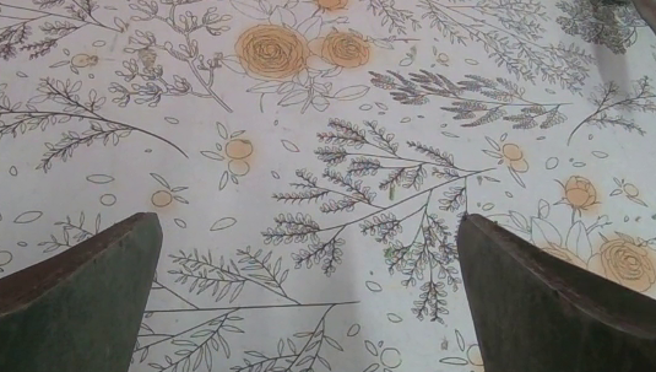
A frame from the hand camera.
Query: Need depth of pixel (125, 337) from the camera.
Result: 12.5 cm
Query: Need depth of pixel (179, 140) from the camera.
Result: 24.2 cm
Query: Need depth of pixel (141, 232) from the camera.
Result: 13.4 cm
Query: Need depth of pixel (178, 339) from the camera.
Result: 20.0 cm
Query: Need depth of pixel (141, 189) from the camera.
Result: 22.7 cm
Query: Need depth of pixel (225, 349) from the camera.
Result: 20.1 cm
